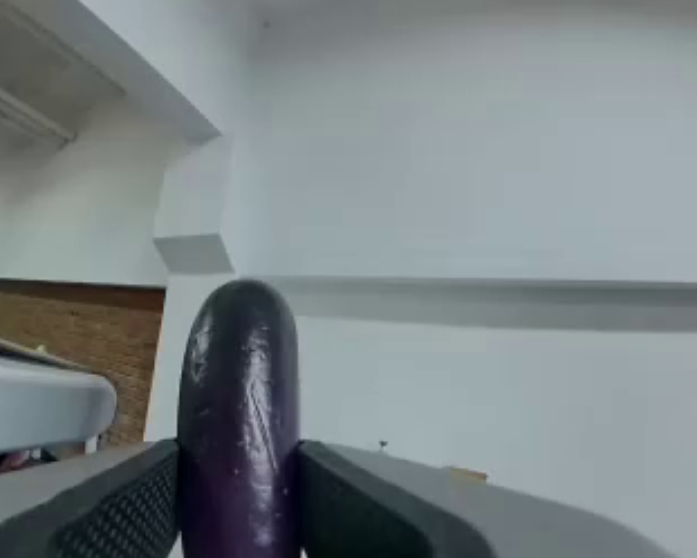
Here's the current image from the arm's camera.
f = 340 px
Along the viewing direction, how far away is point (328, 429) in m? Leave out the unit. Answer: 1.4
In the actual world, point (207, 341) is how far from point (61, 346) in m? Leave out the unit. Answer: 3.0
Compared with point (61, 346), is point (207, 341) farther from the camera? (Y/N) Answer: N
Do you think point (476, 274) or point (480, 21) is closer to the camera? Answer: point (476, 274)
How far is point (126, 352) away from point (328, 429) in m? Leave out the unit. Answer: 1.5
